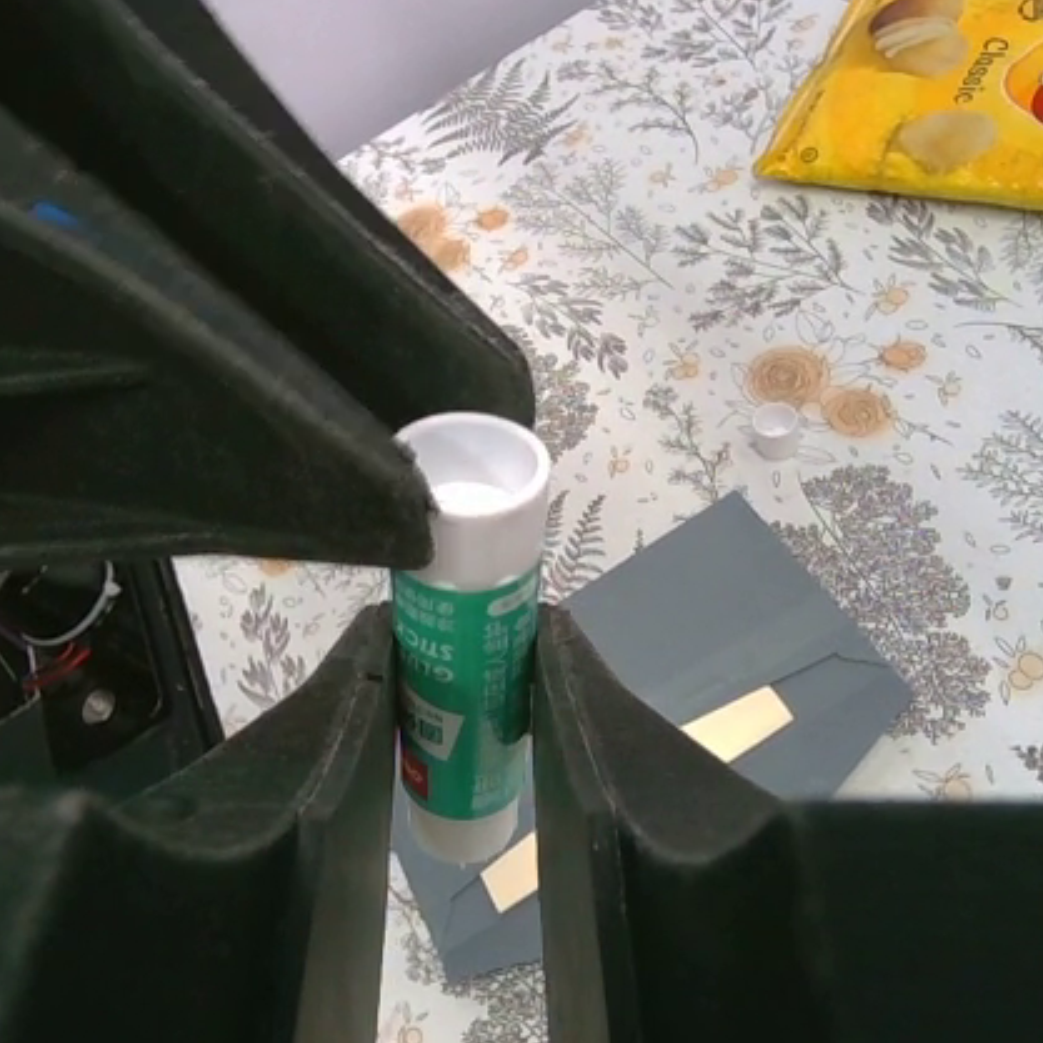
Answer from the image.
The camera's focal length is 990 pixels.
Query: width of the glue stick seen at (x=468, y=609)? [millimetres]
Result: ~18 millimetres
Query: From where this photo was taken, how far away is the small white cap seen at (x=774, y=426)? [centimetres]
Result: ~46.7 centimetres
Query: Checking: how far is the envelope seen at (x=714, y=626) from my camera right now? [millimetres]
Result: ~436 millimetres
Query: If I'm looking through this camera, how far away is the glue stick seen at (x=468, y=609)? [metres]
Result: ~0.120 metres
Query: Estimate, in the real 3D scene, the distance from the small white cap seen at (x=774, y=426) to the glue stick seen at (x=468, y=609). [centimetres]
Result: ~37.7 centimetres
